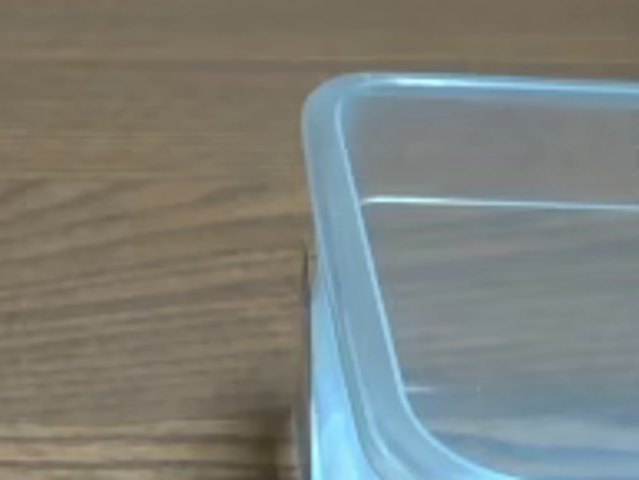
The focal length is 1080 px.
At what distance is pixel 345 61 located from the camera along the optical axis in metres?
0.489

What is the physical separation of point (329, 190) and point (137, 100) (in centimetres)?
22.8

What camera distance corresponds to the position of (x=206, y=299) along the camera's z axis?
1.142ft

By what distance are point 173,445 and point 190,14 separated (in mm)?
263

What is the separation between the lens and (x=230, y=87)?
45.7 cm

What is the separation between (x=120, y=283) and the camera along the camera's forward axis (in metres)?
0.347

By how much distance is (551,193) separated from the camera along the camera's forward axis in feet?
0.917

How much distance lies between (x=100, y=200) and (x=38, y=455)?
12.2cm

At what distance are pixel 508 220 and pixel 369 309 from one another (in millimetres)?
92

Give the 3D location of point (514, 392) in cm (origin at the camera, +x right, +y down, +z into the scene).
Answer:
(5.6, 4.5, 32.7)

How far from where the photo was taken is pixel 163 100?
441 mm

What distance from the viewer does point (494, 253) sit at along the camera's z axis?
0.945 feet

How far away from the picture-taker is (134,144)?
16.26 inches

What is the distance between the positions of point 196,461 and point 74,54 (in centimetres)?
23.3

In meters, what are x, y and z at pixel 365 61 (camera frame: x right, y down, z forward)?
(0.018, -0.076, 0.492)

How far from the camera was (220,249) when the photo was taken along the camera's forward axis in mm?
370

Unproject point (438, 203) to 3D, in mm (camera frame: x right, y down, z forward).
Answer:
(28, -8, 272)
